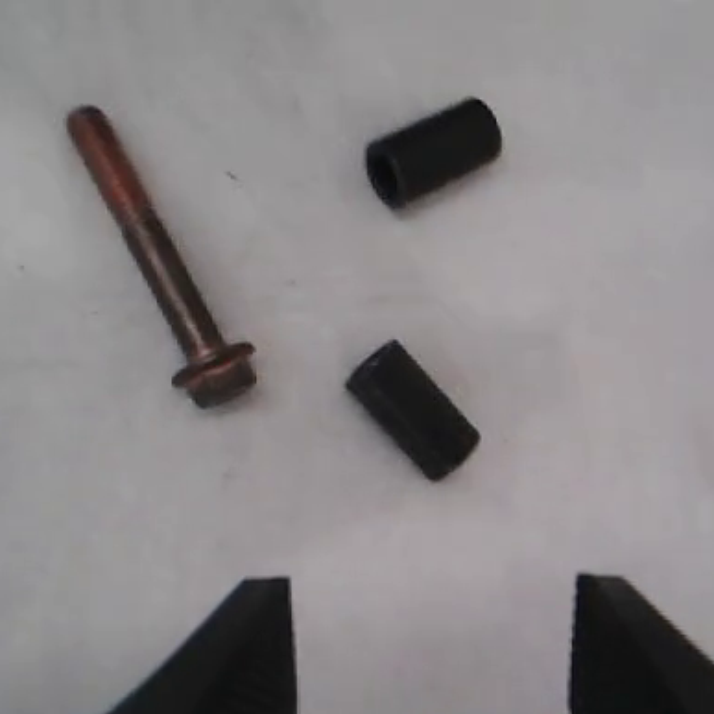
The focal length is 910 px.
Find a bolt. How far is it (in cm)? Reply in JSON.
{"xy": [220, 373], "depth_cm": 21.5}
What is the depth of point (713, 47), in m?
0.31
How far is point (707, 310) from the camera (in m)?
0.29
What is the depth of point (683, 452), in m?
0.28
